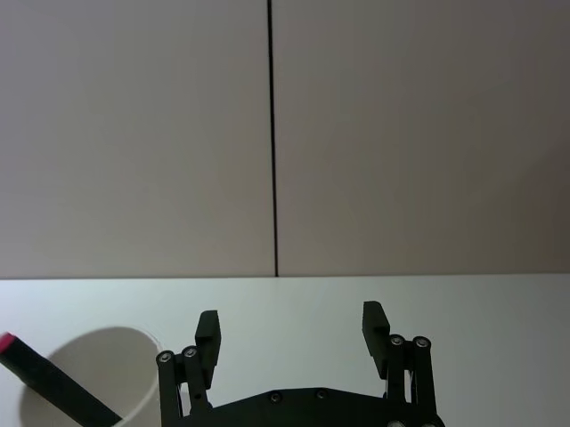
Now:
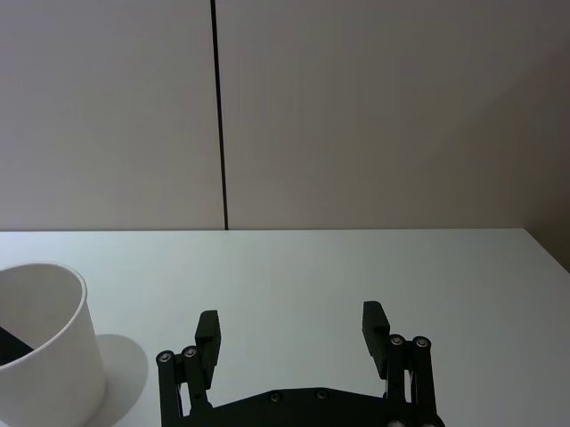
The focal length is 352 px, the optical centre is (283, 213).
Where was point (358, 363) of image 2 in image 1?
out of view
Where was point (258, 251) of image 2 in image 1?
[309, 299]
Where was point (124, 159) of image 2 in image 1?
[183, 211]
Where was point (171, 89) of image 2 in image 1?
[230, 148]
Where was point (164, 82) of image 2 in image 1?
[224, 142]
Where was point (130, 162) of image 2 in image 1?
[188, 214]
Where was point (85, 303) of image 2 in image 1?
hidden
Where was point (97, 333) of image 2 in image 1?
hidden
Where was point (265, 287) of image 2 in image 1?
[319, 338]
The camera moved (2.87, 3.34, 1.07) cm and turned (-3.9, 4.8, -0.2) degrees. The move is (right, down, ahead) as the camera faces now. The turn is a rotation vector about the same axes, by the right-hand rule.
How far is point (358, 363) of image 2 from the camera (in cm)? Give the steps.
Same point in image 1: out of view, so can't triangulate
Depth by eye: about 36.8 cm
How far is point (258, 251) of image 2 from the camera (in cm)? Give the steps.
Same point in image 1: (309, 299)
Lens distortion: small
Without the rotation = (309, 299) rotated by (3.9, -4.8, 0.2) degrees = (279, 274)
Disparity in y = 274 - 251 = 23 px
Pixels from centre = 274 - 213 = 61 px
Depth = (focal length * move down - pixels from centre * move ahead) / disparity = (352 * 3.34 - 61 * 1.07) / 23 = (1175.68 - 65.27) / 23 = 1110.41 / 23 = 48.3 cm
